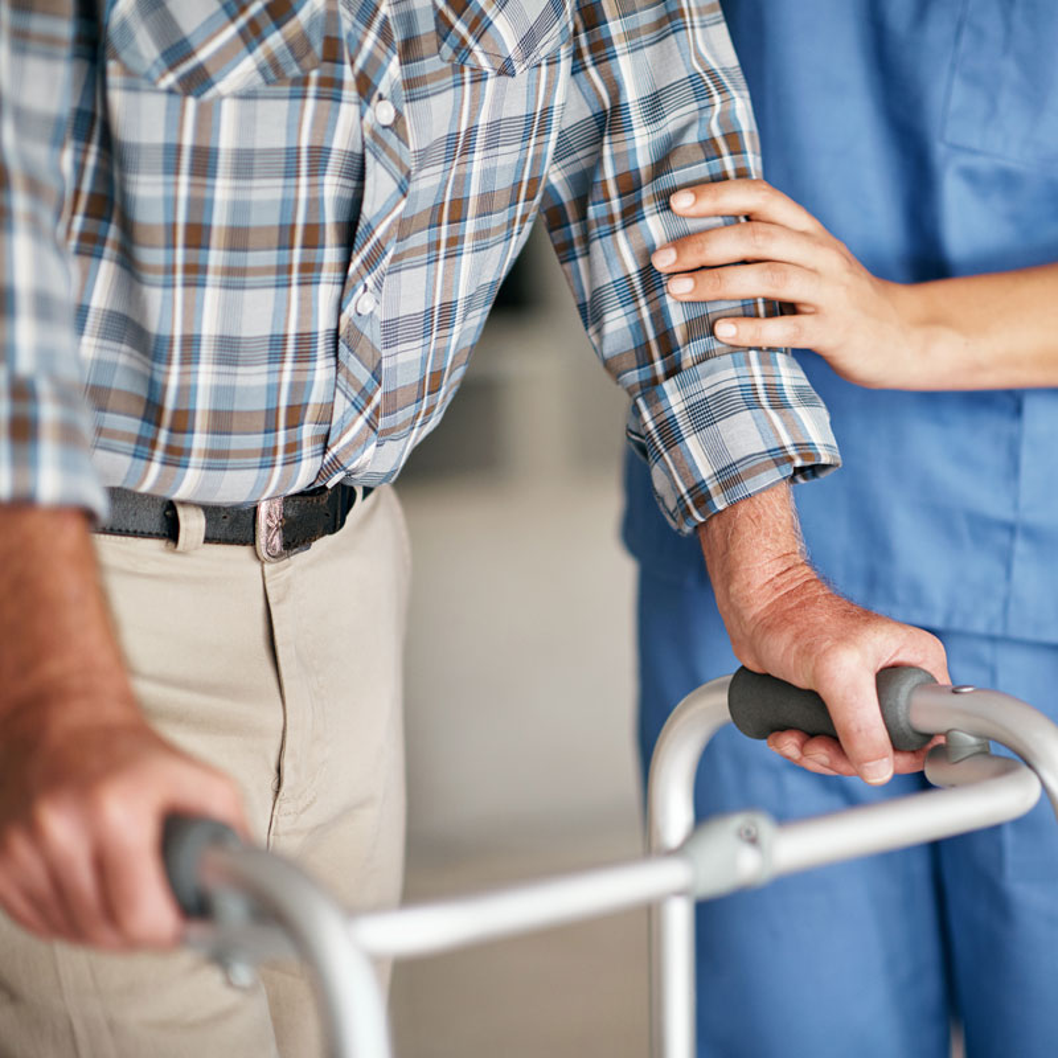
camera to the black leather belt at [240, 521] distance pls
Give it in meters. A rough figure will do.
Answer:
Roughly 1.38 m
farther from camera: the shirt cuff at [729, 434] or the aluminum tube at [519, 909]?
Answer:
The shirt cuff
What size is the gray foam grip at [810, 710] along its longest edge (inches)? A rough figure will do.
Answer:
Roughly 5 in
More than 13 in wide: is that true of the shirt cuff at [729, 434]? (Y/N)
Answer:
N
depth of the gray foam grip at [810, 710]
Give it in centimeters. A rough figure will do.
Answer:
Roughly 122 cm
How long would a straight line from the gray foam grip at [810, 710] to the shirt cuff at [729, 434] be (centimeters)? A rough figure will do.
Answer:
Roughly 24 cm
